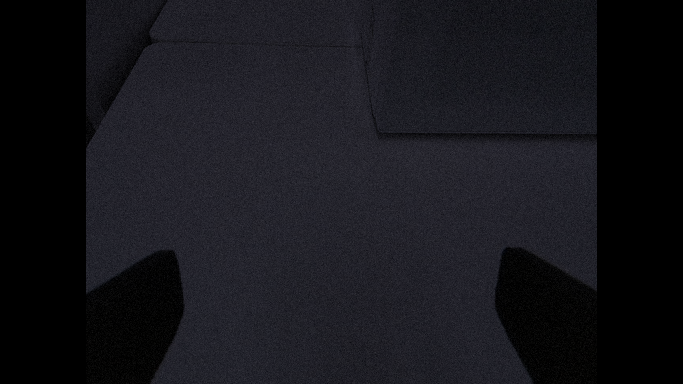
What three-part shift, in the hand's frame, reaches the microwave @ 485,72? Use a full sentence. The TCP reaches the microwave @ 485,72 after a tool-frame translation of 0.170 metres right, 0.021 metres up and 0.357 metres forward.
